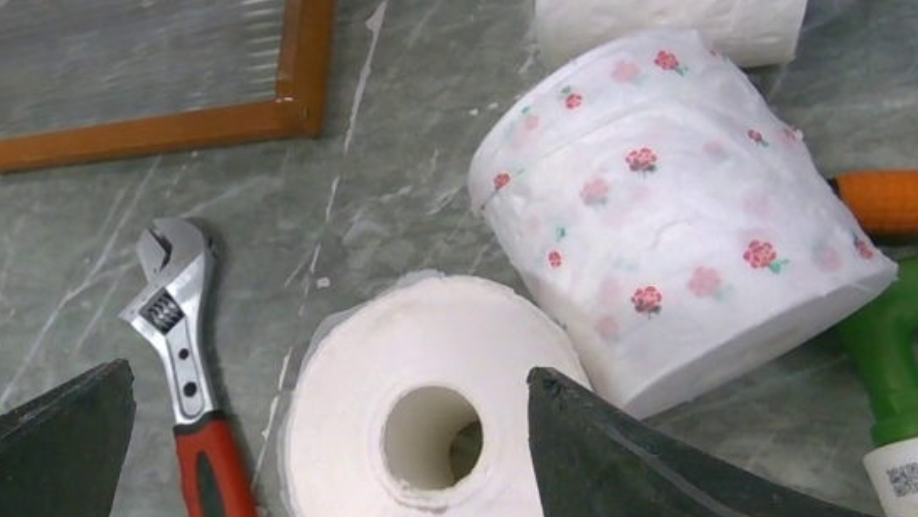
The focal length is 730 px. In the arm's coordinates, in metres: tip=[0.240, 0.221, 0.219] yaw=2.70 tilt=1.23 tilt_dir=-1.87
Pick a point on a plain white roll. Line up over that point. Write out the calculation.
Plain white roll: at (416, 463)
Where the gripper would land: (487, 457)
Offset right in the image ≈ -0.019 m
Offset up in the image ≈ -0.005 m
Image right, in the arm's axes = (cos(yaw), sin(yaw)) = (cos(2.70), sin(2.70)) = (-0.904, 0.427)
Image up, in the arm's axes = (-sin(yaw), cos(yaw)) = (-0.427, -0.904)
Move = offset right × image right + offset up × image up = -0.019 × (-0.904, 0.427) + (-0.005) × (-0.427, -0.904) = (0.019, -0.004) m
Goal = tip + move = (0.240, 0.221) + (0.019, -0.004) = (0.259, 0.217) m
Distance to move = √(0.019² + (-0.004)²) = 0.019 m
Lined up before moving (within 0.02 m)? 0.019 < 0.02, so yes
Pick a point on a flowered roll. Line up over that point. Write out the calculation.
Flowered roll: at (669, 211)
Where the gripper would land: (487, 457)
Offset right in the image ≈ 0.074 m
Offset up in the image ≈ 0.072 m
Image right, in the arm's axes = (cos(yaw), sin(yaw)) = (cos(2.70), sin(2.70)) = (-0.904, 0.427)
Image up, in the arm's axes = (-sin(yaw), cos(yaw)) = (-0.427, -0.904)
Move = offset right × image right + offset up × image up = 0.074 × (-0.904, 0.427) + 0.072 × (-0.427, -0.904) = (-0.098, -0.033) m
Goal = tip + move = (0.240, 0.221) + (-0.098, -0.033) = (0.142, 0.188) m
Distance to move = √((-0.098)² + (-0.033)²) = 0.103 m
Lined up before moving (within 0.02 m)? 0.103 ≥ 0.02, so no
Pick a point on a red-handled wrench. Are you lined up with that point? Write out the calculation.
Red-handled wrench: at (204, 463)
Where the gripper would land: (487, 457)
Offset right in the image ≈ -0.153 m
Offset up in the image ≈ 0.007 m
Image right, in the arm's axes = (cos(yaw), sin(yaw)) = (cos(2.70), sin(2.70)) = (-0.904, 0.427)
Image up, in the arm's axes = (-sin(yaw), cos(yaw)) = (-0.427, -0.904)
Move = offset right × image right + offset up × image up = -0.153 × (-0.904, 0.427) + 0.007 × (-0.427, -0.904) = (0.135, -0.072) m
Goal = tip + move = (0.240, 0.221) + (0.135, -0.072) = (0.375, 0.149) m
Distance to move = √(0.135² + (-0.072)²) = 0.153 m
Lined up (within 0.02 m)? 0.153 ≥ 0.02, so no
